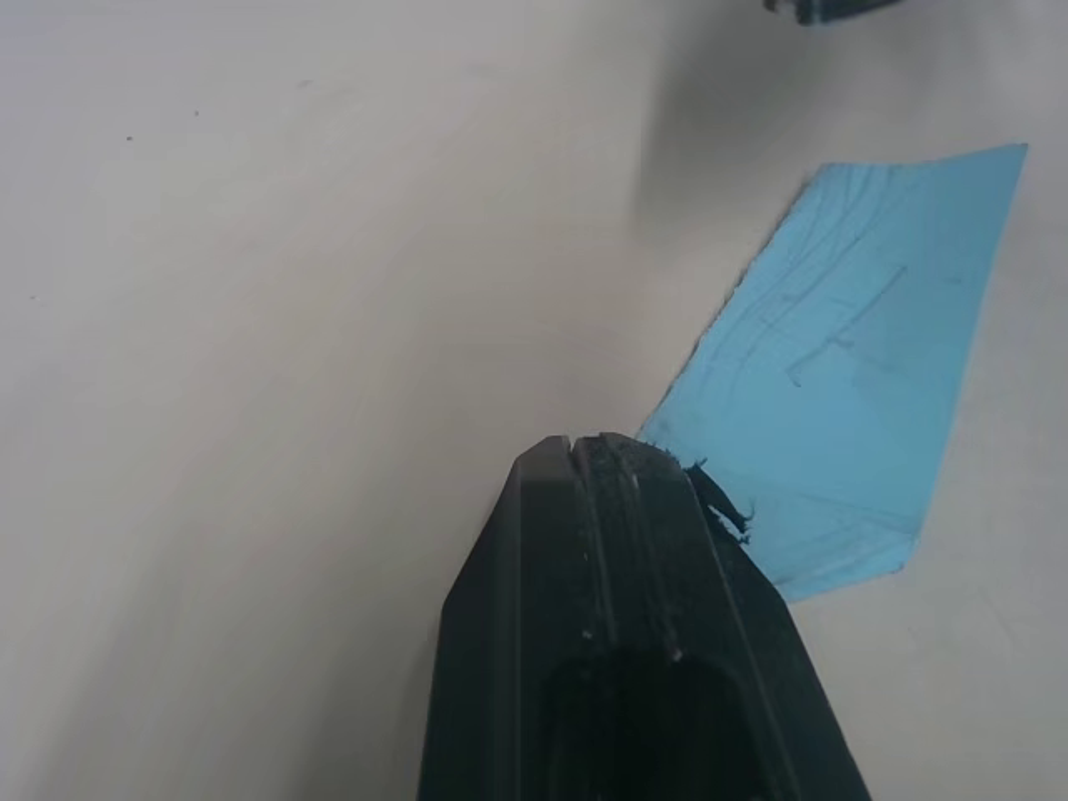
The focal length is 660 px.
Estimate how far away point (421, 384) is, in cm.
11.0
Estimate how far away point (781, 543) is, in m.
0.09
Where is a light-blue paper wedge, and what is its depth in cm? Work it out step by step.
Pixel: (818, 391)
Edges: (717, 319), (958, 387)
Apparent span = √((958 - 717)² + (387 - 319)²) = 250 px
Real span ≈ 3.8 cm
Depth = focal length · real span / apparent span = 660 · 3.8 / 250 = 10.0 cm
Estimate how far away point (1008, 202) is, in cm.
12.4
